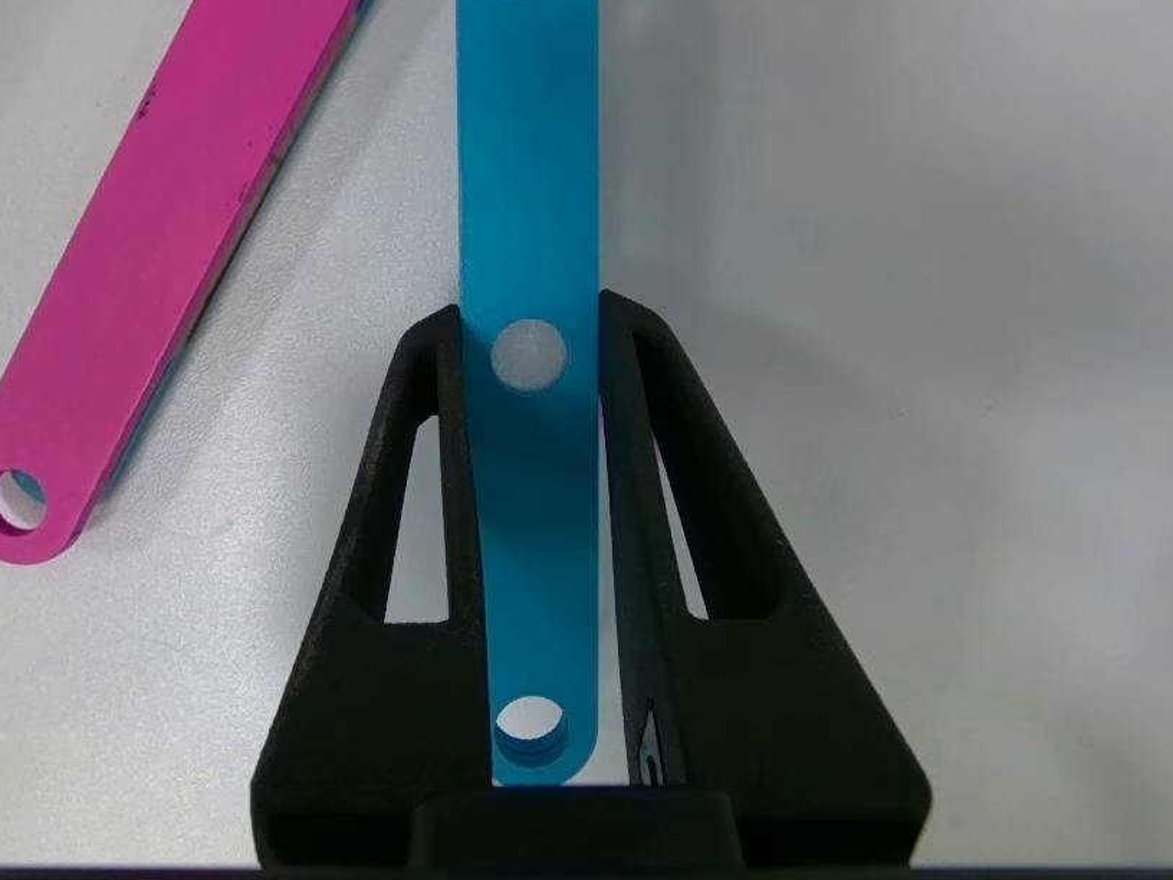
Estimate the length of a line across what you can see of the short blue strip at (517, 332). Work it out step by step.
Actual span ≈ 1.8 cm
Edge pixels: (463, 332), (597, 332)
Span in pixels = 597 - 463 = 134 px
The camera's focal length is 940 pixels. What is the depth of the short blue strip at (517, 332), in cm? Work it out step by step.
Distance from the camera = focal length · actual span / span in pixels = 940 · 1.8 / 134 = 12.6 cm
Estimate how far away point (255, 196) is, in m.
0.134
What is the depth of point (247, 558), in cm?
14.5
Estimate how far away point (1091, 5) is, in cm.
13.8
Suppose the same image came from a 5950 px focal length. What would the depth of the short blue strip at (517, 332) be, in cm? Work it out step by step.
Distance from the camera = focal length · actual span / span in pixels = 5950 · 1.8 / 134 = 79.9 cm
